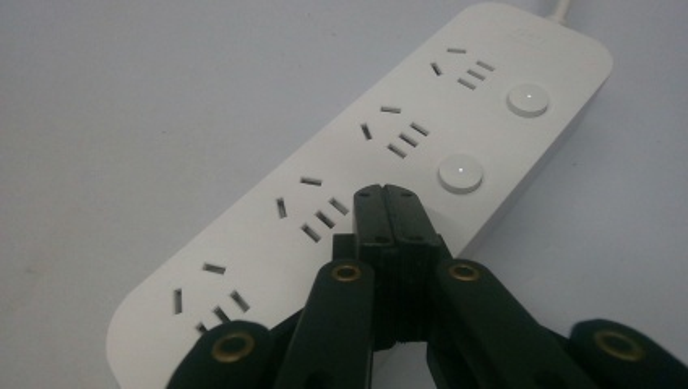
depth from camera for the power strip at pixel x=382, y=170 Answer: 12.3 centimeters.
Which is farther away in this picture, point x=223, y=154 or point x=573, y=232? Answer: Point x=223, y=154.
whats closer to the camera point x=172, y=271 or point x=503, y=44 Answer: Point x=172, y=271.
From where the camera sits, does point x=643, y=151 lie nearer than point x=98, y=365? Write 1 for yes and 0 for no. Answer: 0
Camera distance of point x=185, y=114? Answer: 18.7 centimeters.
